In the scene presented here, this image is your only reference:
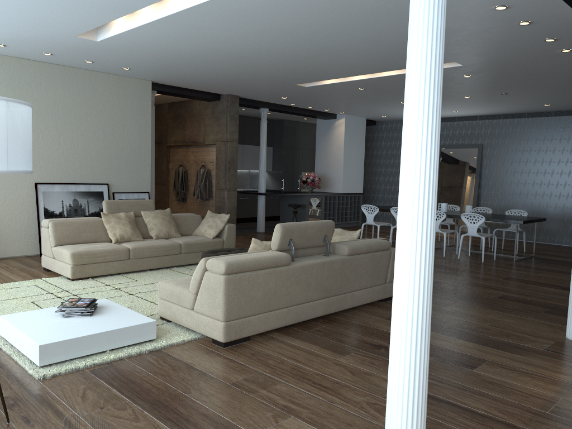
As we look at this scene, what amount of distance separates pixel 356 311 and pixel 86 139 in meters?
5.53

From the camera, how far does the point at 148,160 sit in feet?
29.6

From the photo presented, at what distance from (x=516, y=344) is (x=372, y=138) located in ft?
35.5

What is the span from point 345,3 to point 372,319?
302 centimetres

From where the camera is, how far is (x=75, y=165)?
8100mm

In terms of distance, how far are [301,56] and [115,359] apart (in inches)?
185

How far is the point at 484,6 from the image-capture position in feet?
15.0

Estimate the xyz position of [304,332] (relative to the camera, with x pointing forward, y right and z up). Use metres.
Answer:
(4.42, 0.17, -1.05)

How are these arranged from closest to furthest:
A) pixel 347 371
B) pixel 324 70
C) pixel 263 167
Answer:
pixel 347 371 → pixel 324 70 → pixel 263 167

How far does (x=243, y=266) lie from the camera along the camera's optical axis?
13.1 feet

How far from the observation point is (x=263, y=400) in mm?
3066

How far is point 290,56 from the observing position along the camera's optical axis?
6.77 m

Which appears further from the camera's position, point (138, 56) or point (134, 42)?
point (138, 56)

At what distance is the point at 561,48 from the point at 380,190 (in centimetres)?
864

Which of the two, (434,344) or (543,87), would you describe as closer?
(434,344)

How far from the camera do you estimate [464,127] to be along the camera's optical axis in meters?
12.6

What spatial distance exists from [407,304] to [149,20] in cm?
452

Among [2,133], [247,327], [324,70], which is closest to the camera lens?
[2,133]

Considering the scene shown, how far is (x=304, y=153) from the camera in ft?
50.1

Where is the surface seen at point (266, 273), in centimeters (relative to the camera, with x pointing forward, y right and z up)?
(419, -16, -50)

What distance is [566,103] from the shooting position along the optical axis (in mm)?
10019

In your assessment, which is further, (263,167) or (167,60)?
(263,167)

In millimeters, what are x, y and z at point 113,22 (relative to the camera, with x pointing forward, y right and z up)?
(5975, -2085, 2314)
